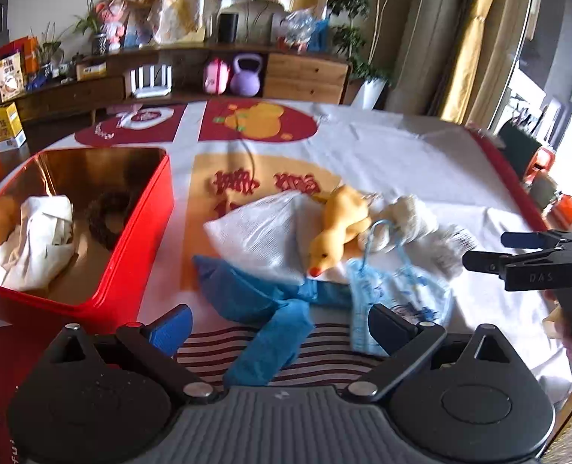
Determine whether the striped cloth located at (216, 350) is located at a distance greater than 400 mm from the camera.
no
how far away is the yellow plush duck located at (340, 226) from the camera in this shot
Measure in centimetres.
Around 24.6 cm.
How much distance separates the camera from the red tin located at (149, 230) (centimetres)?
The red tin located at (149, 230) sits about 20.6 cm away.
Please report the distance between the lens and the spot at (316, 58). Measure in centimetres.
142.4 cm.
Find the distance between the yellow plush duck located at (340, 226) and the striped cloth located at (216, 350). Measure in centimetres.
Straight line: 14.6 cm.
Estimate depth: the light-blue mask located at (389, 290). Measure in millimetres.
Approximately 228 mm.
